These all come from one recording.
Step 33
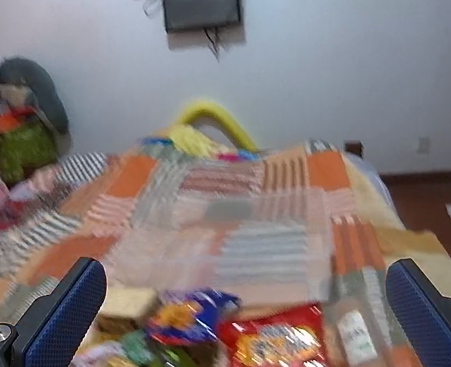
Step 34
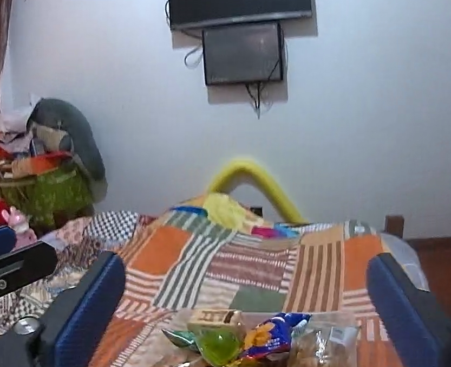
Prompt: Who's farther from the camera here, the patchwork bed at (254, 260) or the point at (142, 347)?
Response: the patchwork bed at (254, 260)

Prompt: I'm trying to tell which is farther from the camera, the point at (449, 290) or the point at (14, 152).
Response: the point at (14, 152)

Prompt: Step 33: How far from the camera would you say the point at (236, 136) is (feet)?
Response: 6 ft

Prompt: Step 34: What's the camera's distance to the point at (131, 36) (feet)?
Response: 6 ft

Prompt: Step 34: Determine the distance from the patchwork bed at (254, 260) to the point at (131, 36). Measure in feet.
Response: 5 ft

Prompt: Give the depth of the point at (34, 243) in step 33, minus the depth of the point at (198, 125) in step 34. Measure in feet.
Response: -4 ft

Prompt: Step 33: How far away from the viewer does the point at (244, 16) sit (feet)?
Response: 5 ft

